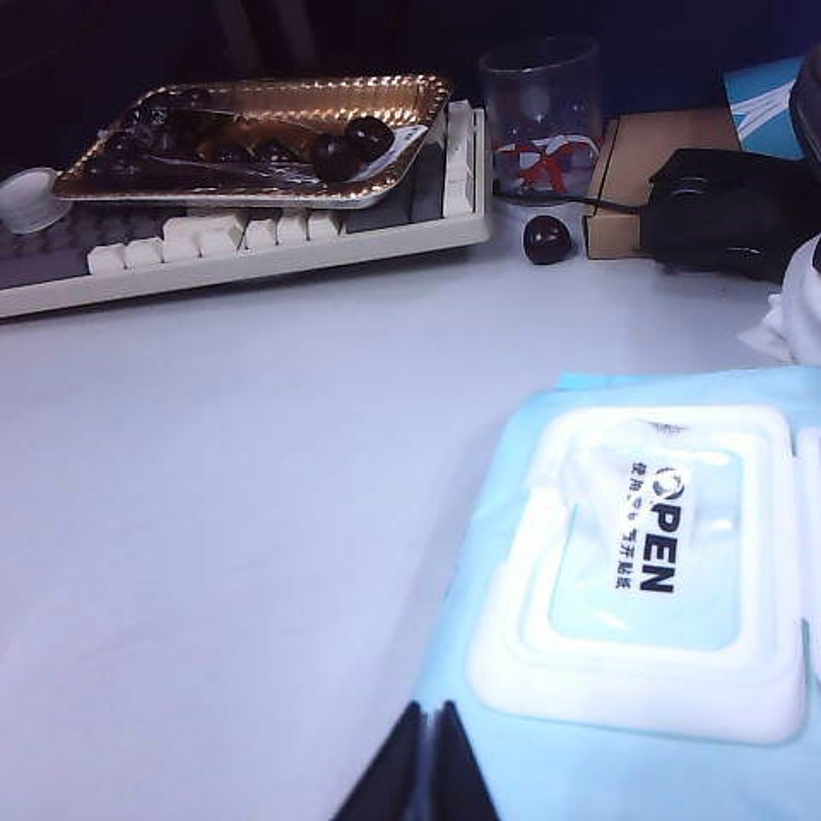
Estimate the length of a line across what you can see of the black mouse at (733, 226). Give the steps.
Real size: about 6.4 cm
Edges: (727, 274), (744, 152)
Size in the image = sqrt((744 - 727)^2 + (274 - 152)^2) = 123 px
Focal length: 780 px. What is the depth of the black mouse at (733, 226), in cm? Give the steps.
Distance from the camera = focal length * real size / size in the image = 780 * 6.4 / 123 = 40.6 cm
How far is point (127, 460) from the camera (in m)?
0.367
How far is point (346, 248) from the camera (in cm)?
46.3
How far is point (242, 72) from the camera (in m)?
0.567
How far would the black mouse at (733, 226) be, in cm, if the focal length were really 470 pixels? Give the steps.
Distance from the camera = focal length * real size / size in the image = 470 * 6.4 / 123 = 24.5 cm
